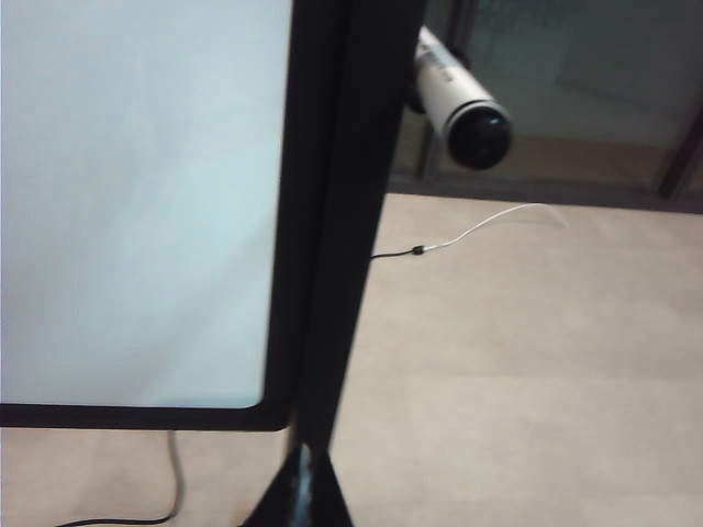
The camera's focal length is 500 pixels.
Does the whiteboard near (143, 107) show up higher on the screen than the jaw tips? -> Yes.
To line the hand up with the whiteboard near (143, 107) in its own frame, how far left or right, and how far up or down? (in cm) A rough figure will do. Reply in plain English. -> It's 6 cm left and 4 cm up.
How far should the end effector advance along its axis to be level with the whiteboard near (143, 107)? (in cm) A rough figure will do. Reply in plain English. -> 10 cm ahead.
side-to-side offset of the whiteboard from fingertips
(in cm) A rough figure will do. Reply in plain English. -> Roughly 6 cm left.
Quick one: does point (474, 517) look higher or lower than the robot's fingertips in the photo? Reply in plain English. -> Point (474, 517) is lower in the photo.
